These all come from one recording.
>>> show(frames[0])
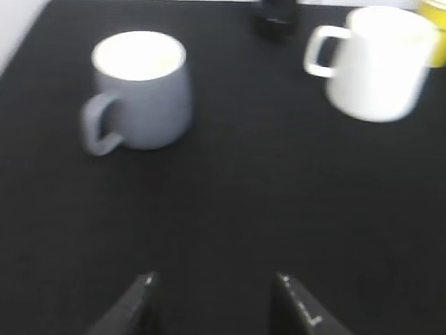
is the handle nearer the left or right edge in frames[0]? Right.
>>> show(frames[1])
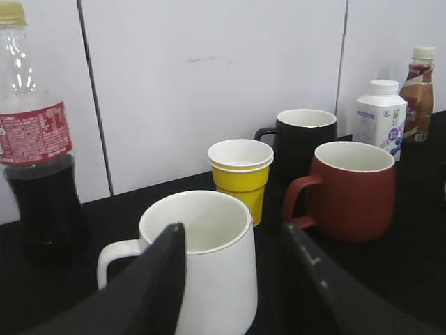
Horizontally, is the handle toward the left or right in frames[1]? Right.
